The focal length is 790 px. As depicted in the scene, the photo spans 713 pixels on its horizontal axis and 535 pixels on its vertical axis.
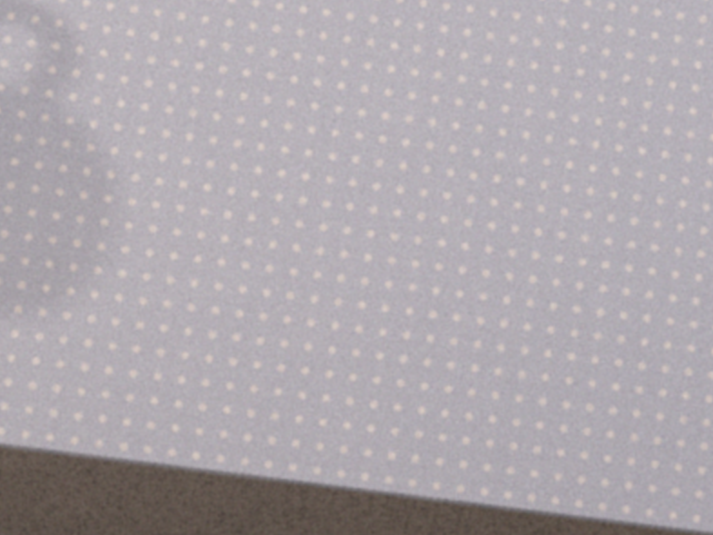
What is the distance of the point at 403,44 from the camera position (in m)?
0.340

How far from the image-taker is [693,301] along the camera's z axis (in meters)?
0.356

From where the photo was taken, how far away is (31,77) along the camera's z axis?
311 millimetres

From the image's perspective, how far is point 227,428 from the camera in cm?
31.9

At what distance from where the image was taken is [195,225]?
320 millimetres

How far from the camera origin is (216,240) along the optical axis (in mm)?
322

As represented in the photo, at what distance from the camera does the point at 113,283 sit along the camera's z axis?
1.028 ft

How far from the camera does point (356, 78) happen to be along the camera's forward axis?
33.5cm

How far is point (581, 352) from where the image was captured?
34.6 centimetres
